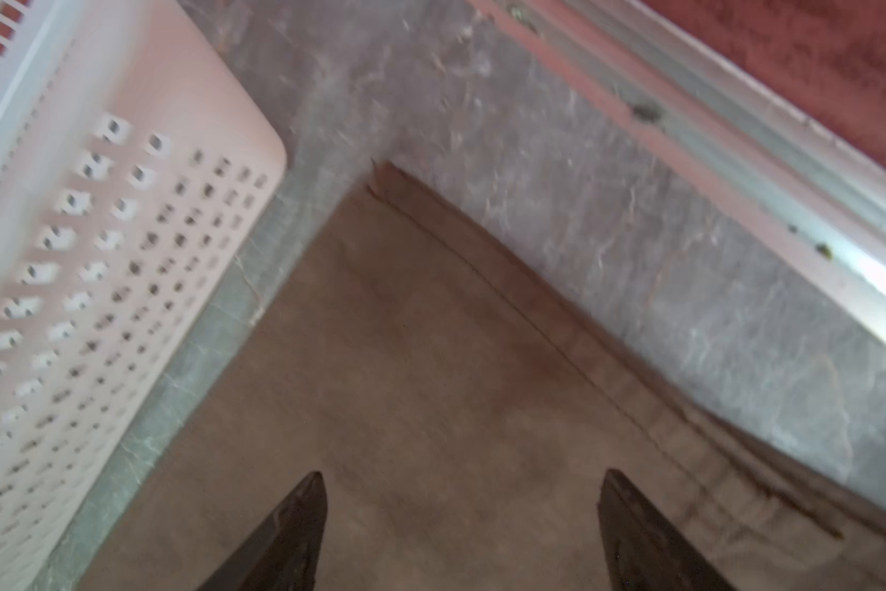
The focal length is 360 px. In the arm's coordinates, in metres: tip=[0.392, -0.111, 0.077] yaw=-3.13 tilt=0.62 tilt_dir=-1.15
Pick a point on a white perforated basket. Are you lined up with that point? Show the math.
White perforated basket: pixel (120, 199)
Going straight down, the gripper lands at: (494, 429)
Gap right in the picture ≈ -0.126 m
Gap up in the picture ≈ 0.084 m
Picture right, in the arm's axes = (cos(yaw), sin(yaw)) = (cos(-3.13), sin(-3.13)) = (-1.000, -0.012)
Picture up, in the arm's axes = (-sin(yaw), cos(yaw)) = (0.012, -1.000)
Move = gap right × picture right + gap up × picture up = -0.126 × (-1.000, -0.012) + 0.084 × (0.012, -1.000) = (0.127, -0.082) m
Target = tip + move = (0.392, -0.111) + (0.127, -0.082) = (0.519, -0.193) m
Distance to move = √(0.127² + (-0.082)²) = 0.151 m
Lined up (within 0.02 m)? 0.151 ≥ 0.02, so no
